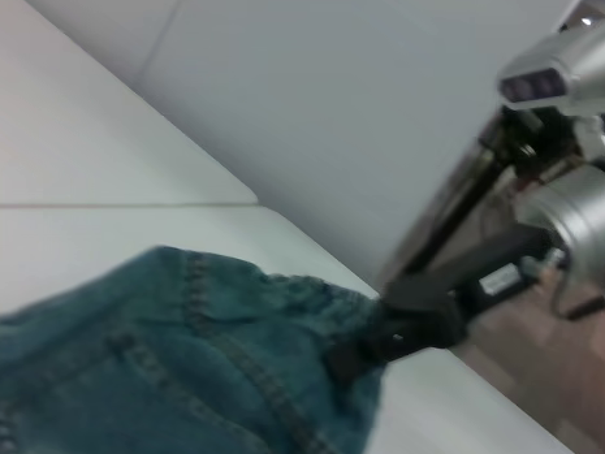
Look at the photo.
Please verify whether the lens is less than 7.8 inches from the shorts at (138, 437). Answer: No.
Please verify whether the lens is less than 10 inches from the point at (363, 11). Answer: No.
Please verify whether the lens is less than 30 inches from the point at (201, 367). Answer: Yes.
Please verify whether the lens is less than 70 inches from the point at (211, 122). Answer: Yes.
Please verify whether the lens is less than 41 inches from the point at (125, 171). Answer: Yes.
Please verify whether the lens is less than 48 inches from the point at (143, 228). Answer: Yes.
